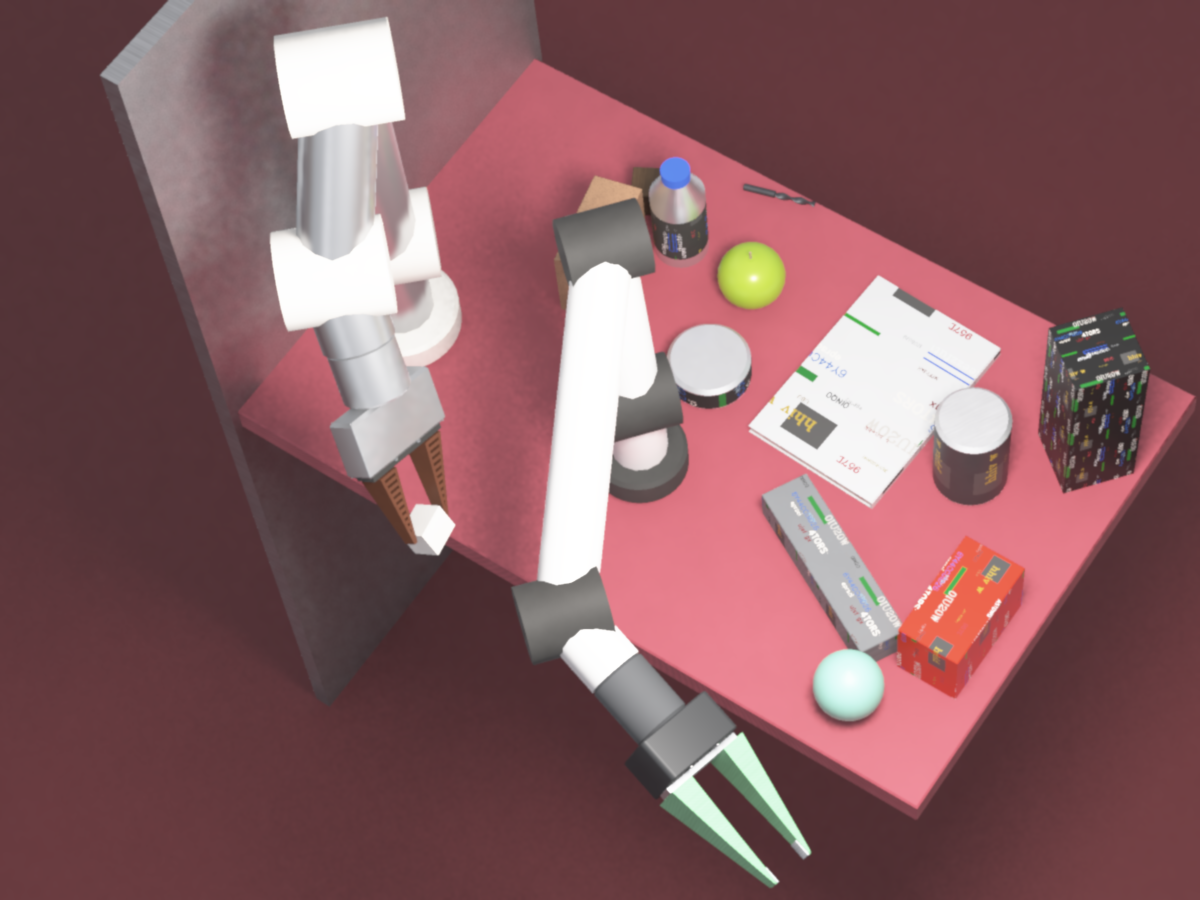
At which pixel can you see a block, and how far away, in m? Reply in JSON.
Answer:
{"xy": [430, 529], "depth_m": 2.852}

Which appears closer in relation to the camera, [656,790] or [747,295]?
[656,790]

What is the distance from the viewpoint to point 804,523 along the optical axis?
2970 mm

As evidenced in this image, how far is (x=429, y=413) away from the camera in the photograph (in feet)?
9.329

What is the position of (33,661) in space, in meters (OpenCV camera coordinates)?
(-0.696, 0.260, 3.766)

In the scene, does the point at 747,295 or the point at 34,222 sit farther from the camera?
the point at 34,222

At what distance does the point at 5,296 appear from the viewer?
404.4 centimetres

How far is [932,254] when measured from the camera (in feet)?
13.035

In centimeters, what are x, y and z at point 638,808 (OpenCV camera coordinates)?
(4.5, 42.2, 360.9)

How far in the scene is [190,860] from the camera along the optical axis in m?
3.617

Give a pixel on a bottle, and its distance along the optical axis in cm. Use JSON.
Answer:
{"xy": [679, 215], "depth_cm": 309.5}

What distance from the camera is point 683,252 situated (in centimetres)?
315.2

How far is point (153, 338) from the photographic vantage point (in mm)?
3994

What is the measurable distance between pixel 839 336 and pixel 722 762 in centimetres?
55.3

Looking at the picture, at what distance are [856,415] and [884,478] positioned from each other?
0.254 feet

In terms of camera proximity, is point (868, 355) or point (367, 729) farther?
point (367, 729)

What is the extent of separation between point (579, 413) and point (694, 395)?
0.315m

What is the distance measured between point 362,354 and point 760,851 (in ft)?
3.481

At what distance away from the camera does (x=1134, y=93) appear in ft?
13.384
